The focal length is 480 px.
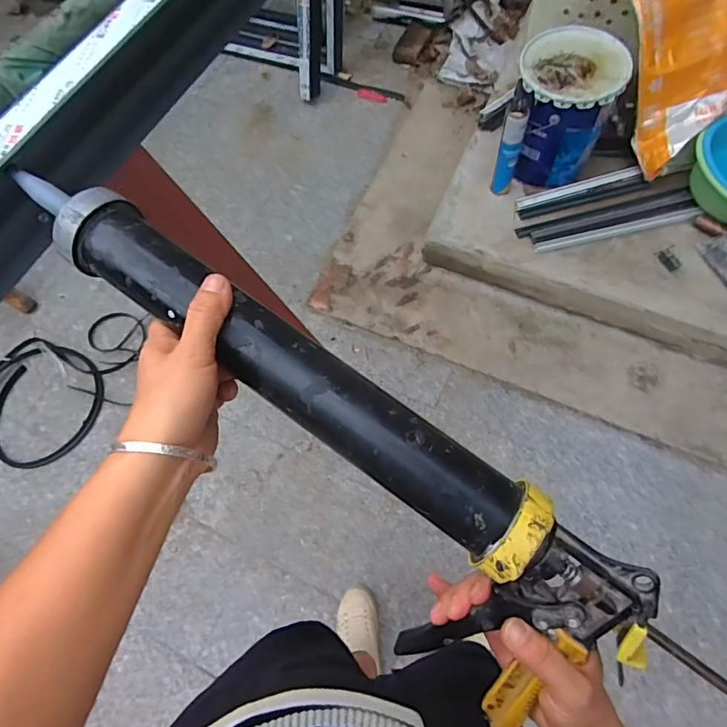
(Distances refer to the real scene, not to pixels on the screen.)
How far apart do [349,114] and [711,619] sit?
6.926ft

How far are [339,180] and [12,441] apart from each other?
1.425m

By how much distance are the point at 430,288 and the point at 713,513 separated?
3.412 feet

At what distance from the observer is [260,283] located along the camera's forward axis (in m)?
0.812

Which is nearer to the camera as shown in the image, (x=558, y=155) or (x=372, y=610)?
(x=372, y=610)

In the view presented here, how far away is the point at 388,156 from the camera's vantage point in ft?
6.211

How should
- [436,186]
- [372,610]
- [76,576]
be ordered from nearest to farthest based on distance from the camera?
1. [76,576]
2. [372,610]
3. [436,186]

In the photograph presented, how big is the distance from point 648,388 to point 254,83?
2015 mm

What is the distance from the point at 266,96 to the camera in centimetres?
211.8

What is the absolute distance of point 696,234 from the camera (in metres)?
1.504

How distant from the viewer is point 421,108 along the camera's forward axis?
79.55 inches

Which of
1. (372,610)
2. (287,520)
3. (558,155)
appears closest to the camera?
(372,610)

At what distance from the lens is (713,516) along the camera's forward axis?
1323 mm

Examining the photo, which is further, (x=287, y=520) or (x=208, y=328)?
(x=287, y=520)

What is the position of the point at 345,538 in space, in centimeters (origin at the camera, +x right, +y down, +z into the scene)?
(-5.0, 47.9, 131.2)

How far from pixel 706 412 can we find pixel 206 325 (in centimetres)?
159.8

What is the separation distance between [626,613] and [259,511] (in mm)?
1200

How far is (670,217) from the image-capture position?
1.552 meters

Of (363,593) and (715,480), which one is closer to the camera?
(363,593)

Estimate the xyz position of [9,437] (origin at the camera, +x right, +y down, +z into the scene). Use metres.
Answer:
(-1.108, 0.231, 1.502)

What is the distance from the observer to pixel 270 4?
7.440 feet

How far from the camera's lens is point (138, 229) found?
1.115ft

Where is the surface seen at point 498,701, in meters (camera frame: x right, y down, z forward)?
(0.098, 0.247, 0.351)
